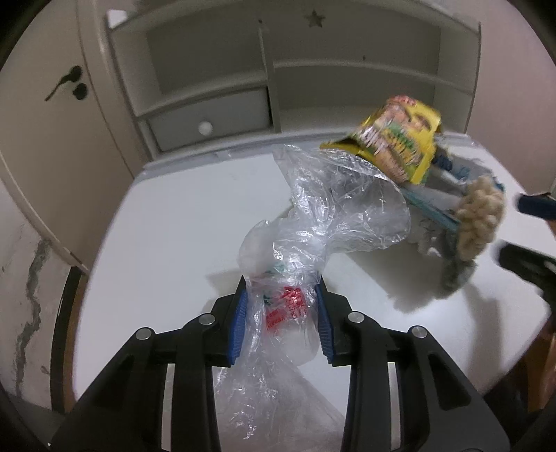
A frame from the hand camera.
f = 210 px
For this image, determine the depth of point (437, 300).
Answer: around 14.2 cm
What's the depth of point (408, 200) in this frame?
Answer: around 15.4 cm
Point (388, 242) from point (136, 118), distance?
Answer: around 41.4 cm
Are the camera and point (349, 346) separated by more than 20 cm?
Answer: no
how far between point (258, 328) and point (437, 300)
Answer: around 15.6 cm
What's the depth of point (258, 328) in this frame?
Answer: around 10.1 cm
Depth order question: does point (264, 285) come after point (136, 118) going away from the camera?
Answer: no
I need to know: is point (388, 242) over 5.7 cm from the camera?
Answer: yes
